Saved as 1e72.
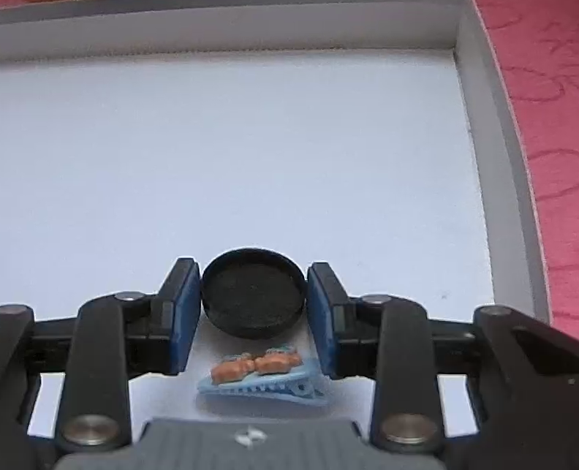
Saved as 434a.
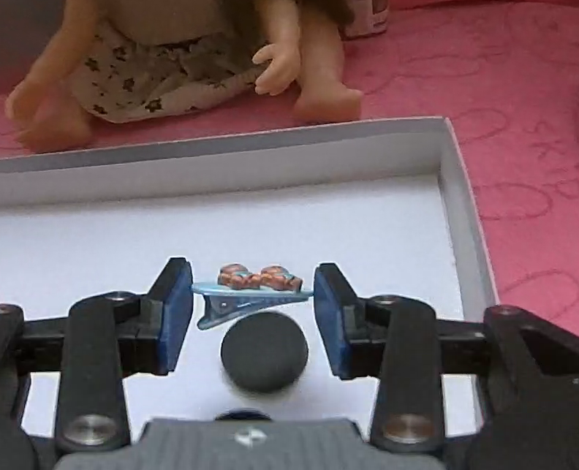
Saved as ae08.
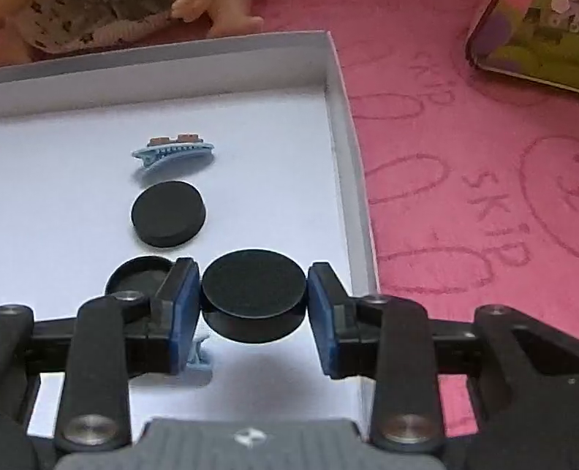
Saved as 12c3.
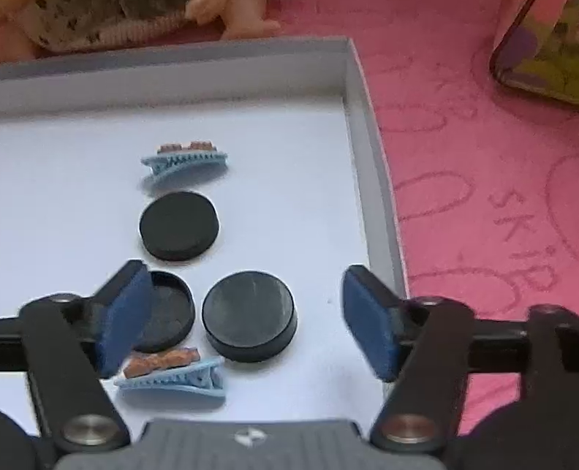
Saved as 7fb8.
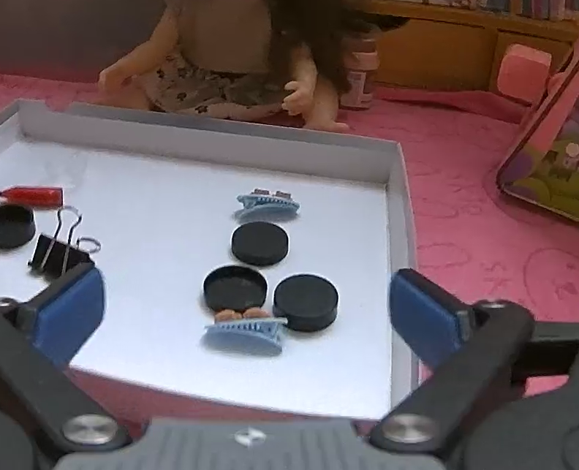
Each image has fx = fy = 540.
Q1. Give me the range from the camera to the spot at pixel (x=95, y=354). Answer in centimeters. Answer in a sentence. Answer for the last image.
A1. The spot at pixel (x=95, y=354) is at a depth of 25.1 cm.

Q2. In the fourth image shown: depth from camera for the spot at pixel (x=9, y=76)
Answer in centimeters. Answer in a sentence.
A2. The camera depth at the spot at pixel (x=9, y=76) is 26.9 cm.

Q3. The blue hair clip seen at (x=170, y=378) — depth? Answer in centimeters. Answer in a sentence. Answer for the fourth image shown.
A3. The range from the camera to the blue hair clip seen at (x=170, y=378) is 17.5 cm.

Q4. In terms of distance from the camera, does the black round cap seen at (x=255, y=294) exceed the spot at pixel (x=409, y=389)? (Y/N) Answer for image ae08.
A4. Y

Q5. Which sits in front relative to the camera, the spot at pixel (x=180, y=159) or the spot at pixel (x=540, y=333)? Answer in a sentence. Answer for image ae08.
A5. The nearer to the camera, of the spot at pixel (x=180, y=159) and the spot at pixel (x=540, y=333), is the spot at pixel (x=540, y=333).

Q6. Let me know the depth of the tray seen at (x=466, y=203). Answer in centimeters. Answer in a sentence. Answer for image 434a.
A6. Looking through the camera, the tray seen at (x=466, y=203) is about 20.3 cm away.

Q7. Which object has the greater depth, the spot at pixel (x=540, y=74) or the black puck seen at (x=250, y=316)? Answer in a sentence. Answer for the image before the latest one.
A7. Of the spot at pixel (x=540, y=74) and the black puck seen at (x=250, y=316), the more remote from the camera is the spot at pixel (x=540, y=74).

